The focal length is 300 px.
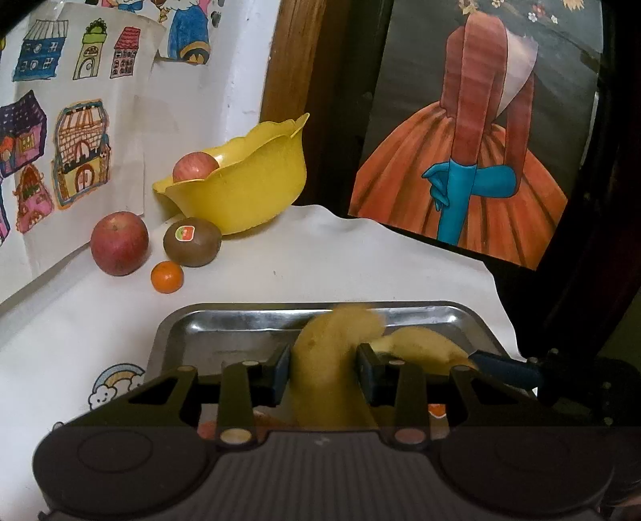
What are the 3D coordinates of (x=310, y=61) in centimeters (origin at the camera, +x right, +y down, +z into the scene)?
(-2.0, -36.6, 40.6)

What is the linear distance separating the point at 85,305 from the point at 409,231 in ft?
2.366

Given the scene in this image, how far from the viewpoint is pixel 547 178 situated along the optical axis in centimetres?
59.2

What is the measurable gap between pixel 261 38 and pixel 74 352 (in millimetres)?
537

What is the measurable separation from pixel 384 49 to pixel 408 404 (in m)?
0.729

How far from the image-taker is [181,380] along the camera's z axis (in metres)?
0.085

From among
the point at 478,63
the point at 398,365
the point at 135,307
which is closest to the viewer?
the point at 398,365

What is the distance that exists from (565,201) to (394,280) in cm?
67.8

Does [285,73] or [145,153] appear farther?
[285,73]

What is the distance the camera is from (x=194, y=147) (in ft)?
1.351

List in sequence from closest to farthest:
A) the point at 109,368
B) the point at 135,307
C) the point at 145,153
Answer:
1. the point at 109,368
2. the point at 135,307
3. the point at 145,153

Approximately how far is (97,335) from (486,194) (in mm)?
810

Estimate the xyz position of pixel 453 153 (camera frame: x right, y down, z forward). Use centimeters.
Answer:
(31.8, -30.0, 62.7)

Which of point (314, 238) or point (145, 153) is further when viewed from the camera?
point (314, 238)

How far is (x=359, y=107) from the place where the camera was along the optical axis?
2.013 ft

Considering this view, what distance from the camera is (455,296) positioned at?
0.357 meters

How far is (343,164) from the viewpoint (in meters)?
0.697

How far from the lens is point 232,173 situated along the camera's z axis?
0.902ft

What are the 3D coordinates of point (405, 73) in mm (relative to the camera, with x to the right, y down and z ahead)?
(192, -472, 548)

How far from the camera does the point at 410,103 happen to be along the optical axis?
58.6cm

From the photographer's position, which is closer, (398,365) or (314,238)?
(398,365)

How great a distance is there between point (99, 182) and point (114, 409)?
0.980ft

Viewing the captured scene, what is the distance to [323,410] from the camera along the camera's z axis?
0.118m
